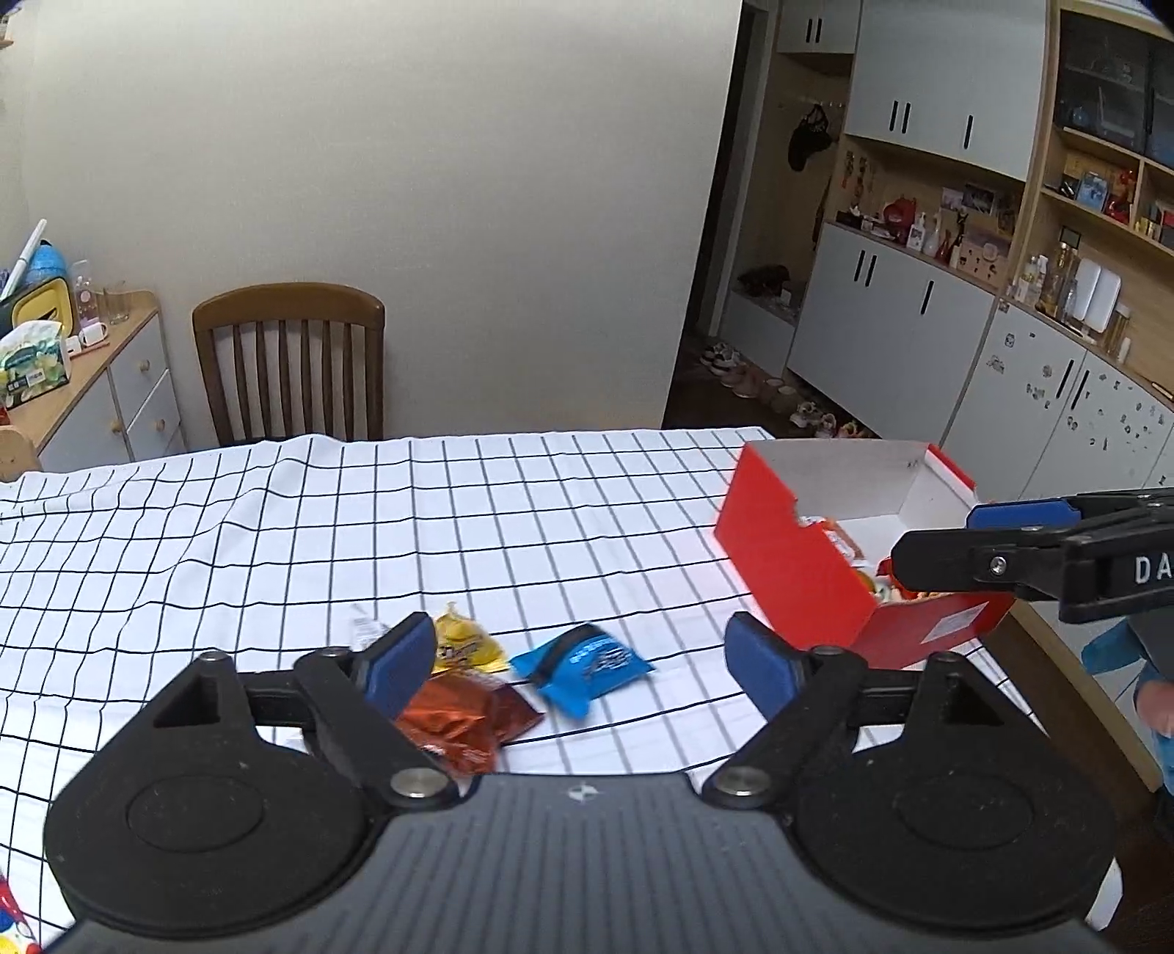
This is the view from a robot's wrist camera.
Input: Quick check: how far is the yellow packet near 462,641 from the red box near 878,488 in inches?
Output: roughly 18.9 inches
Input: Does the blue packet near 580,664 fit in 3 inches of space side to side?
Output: Yes.
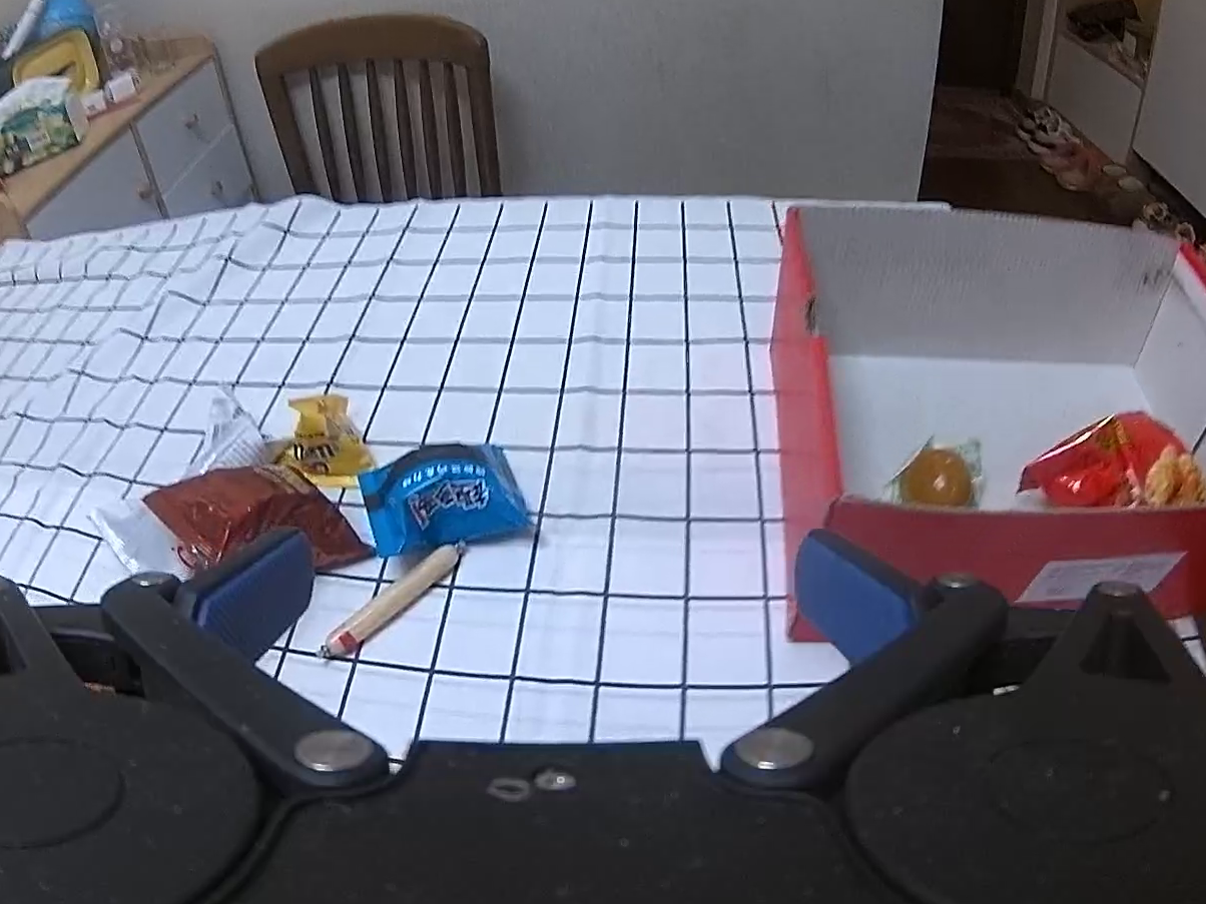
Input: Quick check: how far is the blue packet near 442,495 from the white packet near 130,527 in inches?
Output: roughly 7.0 inches
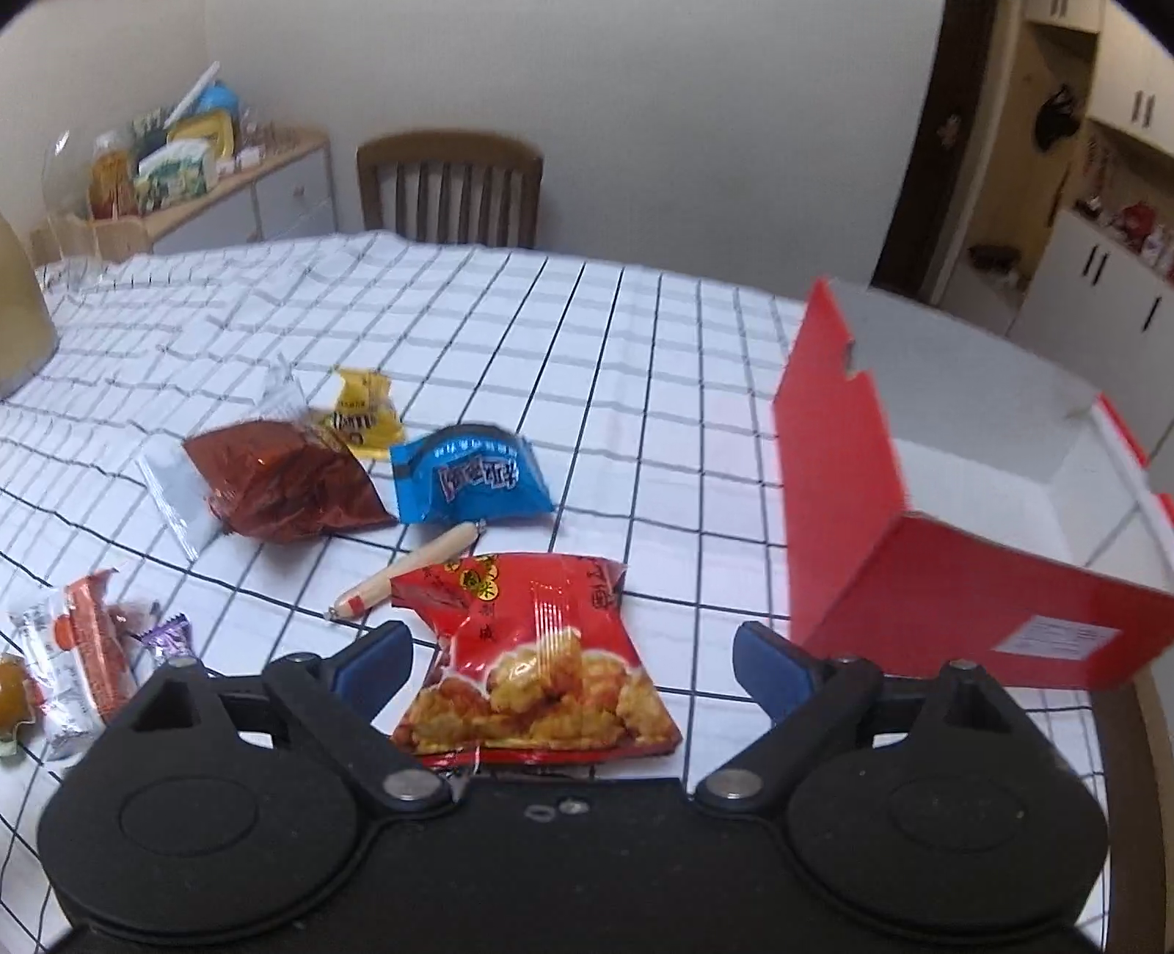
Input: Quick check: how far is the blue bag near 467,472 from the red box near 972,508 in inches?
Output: roughly 13.5 inches
